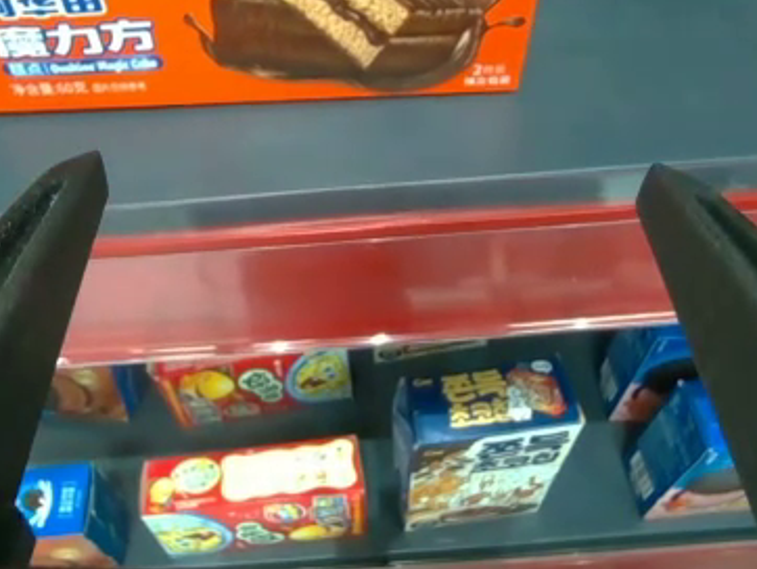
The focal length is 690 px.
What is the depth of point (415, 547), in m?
0.468
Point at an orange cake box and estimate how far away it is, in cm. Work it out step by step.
Pixel: (260, 496)
Opposite edges: (144, 511), (362, 484)
Apparent size = sqrt((362 - 144)^2 + (511 - 484)^2) = 220 px
True size: about 13.6 cm
Distance = focal length * true size / apparent size = 690 * 13.6 / 220 = 42.7 cm
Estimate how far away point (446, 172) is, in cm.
18.7
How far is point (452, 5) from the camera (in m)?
0.185
